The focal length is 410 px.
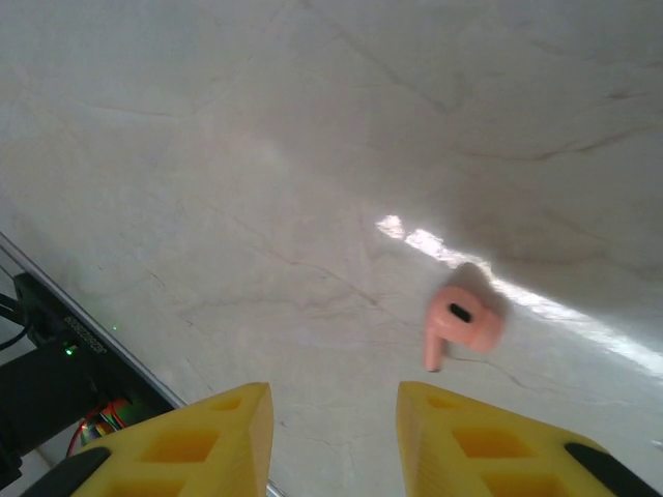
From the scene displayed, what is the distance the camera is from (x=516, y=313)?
11.6 cm

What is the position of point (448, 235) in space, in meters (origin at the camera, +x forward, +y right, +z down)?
(0.119, 0.036, -0.004)

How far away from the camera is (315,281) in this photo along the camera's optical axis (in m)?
0.156

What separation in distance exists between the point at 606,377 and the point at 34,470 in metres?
0.668

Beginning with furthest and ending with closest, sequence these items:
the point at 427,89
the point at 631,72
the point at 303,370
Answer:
the point at 303,370, the point at 427,89, the point at 631,72

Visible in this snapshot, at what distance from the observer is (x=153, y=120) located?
0.579ft

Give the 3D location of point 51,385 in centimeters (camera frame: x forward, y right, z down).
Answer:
(27.5, -18.8, 9.3)

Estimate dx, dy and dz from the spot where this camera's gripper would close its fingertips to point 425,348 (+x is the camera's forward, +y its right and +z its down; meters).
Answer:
(0.039, 0.030, -0.003)

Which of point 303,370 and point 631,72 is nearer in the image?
point 631,72

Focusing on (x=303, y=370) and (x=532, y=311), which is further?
(x=303, y=370)

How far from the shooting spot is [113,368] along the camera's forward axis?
28.8 centimetres

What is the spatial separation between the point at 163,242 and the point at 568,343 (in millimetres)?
180

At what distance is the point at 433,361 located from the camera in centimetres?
13.0

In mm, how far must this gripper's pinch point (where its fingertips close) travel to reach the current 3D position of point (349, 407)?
83

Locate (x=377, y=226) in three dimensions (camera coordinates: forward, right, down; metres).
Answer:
(0.132, 0.016, -0.008)

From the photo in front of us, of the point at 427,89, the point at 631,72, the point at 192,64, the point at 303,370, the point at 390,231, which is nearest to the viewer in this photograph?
the point at 631,72

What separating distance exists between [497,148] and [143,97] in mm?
148

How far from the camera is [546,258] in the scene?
0.106 metres

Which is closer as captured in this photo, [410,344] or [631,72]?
[631,72]

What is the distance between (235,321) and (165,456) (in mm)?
126

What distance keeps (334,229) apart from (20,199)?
272 mm

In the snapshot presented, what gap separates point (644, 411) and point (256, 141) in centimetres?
14.3

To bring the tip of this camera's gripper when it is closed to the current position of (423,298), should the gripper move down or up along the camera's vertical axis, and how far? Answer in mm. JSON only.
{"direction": "up", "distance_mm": 19}

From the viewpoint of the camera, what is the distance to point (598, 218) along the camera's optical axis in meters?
0.097

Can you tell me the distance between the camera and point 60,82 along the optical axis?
0.208 meters

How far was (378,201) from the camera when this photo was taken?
128mm

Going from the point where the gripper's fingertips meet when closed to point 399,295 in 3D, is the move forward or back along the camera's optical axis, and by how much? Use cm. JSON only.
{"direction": "forward", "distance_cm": 4.4}
